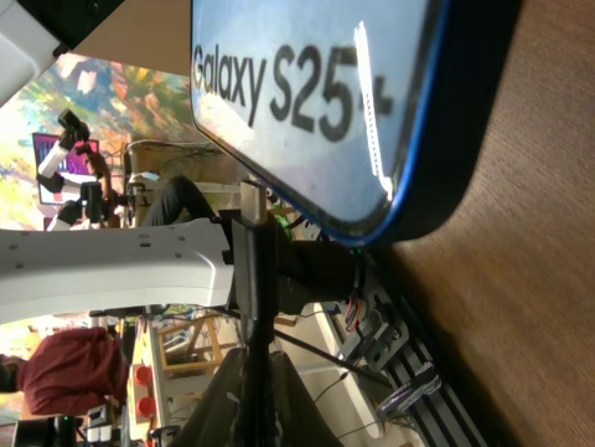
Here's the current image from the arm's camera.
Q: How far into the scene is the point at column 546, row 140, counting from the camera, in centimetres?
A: ~28cm
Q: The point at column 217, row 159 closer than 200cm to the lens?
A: no
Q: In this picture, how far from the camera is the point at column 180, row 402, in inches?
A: ~55in
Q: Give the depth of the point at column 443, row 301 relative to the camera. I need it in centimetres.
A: ~35cm
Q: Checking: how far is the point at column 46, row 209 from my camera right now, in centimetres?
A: ~241cm
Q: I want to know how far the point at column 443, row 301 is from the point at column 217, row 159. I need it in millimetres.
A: ~2312mm
